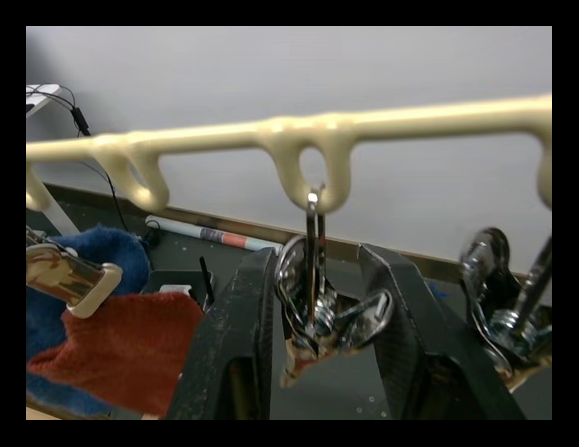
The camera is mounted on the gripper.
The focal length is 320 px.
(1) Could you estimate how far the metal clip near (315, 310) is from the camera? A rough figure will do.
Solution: 4 in
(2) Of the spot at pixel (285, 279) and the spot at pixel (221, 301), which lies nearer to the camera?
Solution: The spot at pixel (221, 301)
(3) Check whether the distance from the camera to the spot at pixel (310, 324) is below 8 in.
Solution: Yes
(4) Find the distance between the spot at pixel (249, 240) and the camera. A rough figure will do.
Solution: 43 in
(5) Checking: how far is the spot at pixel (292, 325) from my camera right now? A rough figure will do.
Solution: 4 in
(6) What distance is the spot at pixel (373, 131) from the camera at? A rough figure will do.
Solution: 3 in
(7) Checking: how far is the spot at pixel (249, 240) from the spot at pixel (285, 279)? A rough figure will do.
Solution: 40 in
